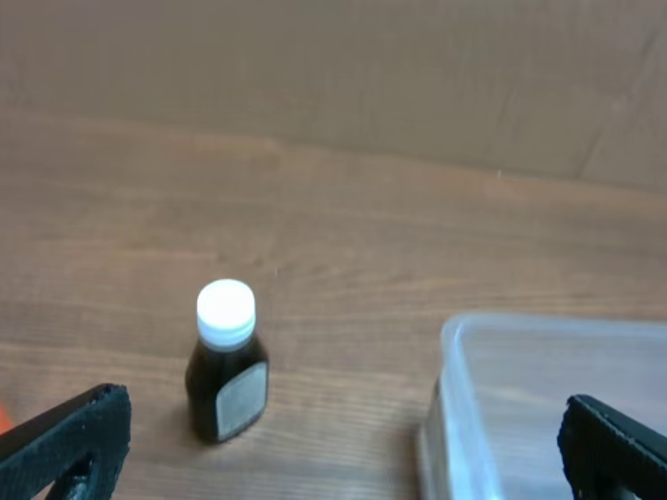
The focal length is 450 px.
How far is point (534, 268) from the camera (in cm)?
47.8
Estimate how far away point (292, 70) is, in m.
0.559
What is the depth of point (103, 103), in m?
0.586
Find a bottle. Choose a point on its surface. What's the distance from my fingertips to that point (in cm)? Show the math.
Where the fingertips would meet: at (339, 411), depth ≈ 9.5 cm
Bottle: at (225, 379), depth ≈ 24.7 cm
Forward = object depth - fingertip depth = 24.7 - 9.5 = 15.2 cm
Right of the fingertips ≈ -6.4 cm
Down from the fingertips ≈ 3.7 cm
Straight-line distance = √(forward² + right² + down²) = √(15.2² + (-6.4)² + 3.7²) = 16.9 cm
